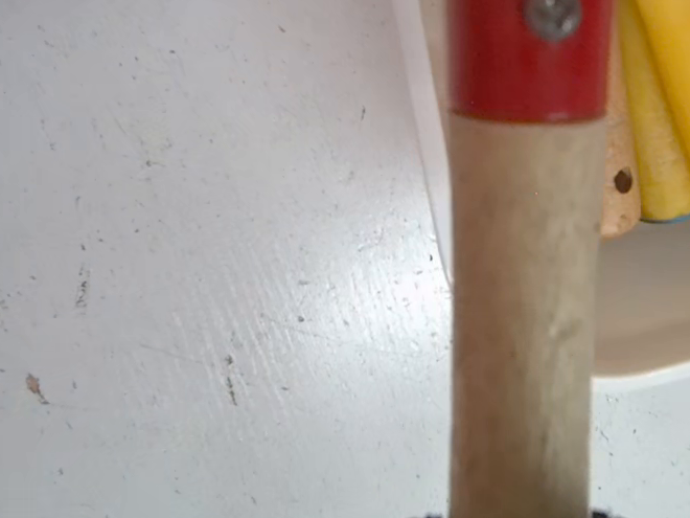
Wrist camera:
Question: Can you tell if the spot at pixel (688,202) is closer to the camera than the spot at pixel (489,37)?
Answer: no

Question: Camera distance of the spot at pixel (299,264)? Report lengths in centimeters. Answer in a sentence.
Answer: Its depth is about 23 cm.

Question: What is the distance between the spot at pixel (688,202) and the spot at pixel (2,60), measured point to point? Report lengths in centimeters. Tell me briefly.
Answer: Just about 19 cm.

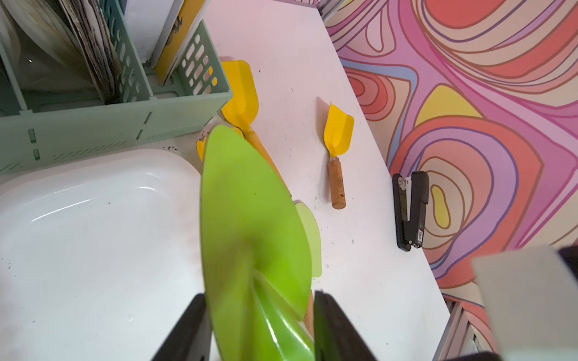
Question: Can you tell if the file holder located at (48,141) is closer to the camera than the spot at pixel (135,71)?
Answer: yes

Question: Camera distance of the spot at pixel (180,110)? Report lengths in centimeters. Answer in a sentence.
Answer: Its depth is about 23 cm.

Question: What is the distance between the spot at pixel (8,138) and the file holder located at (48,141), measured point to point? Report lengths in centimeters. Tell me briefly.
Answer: Just about 3 cm.

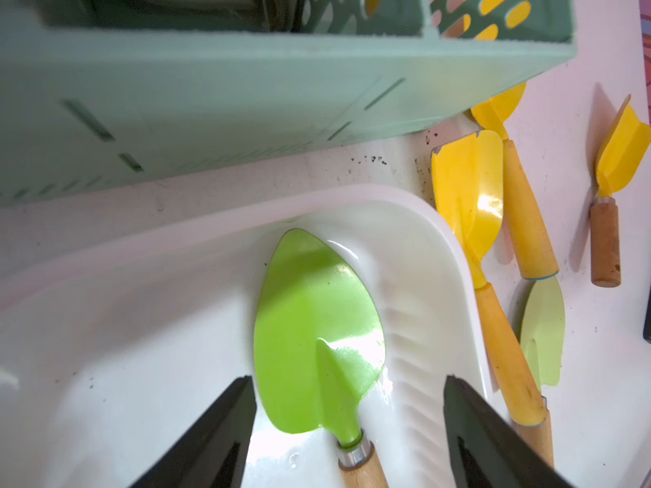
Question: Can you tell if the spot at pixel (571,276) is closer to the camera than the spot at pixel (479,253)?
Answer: no

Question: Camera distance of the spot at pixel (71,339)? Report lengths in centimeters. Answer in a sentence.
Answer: Its depth is about 11 cm.

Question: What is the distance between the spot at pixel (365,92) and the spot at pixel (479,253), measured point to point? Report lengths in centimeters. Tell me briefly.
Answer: Just about 17 cm.

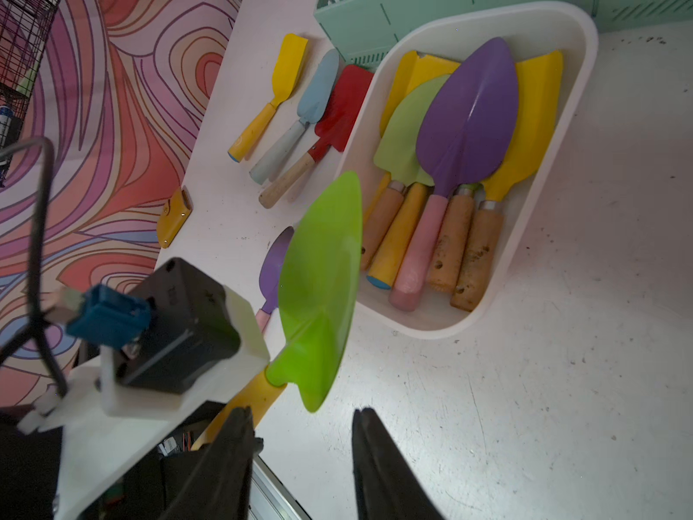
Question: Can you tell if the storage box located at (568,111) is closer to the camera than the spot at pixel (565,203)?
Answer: yes

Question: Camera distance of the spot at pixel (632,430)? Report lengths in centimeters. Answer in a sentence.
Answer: Its depth is about 21 cm.

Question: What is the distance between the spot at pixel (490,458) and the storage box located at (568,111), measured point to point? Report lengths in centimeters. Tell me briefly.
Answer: Just about 24 cm.

